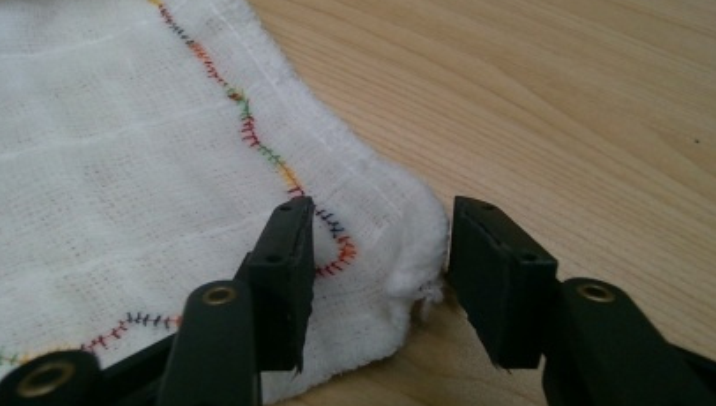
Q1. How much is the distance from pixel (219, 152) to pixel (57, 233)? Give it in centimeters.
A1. Somewhere around 4 cm.

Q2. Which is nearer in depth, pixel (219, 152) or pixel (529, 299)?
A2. Pixel (529, 299) sits closer.

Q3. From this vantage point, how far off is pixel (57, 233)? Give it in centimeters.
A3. The camera is 9 cm from pixel (57, 233).

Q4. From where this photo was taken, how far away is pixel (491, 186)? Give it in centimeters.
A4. About 13 cm from the camera.

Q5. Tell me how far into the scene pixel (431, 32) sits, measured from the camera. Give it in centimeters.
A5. Close to 16 cm.

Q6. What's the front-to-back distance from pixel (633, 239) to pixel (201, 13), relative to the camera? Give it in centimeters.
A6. That's about 3 cm.

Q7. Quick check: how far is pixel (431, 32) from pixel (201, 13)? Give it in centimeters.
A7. 9 cm

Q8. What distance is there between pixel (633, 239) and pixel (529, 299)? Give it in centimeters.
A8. Estimated: 8 cm.

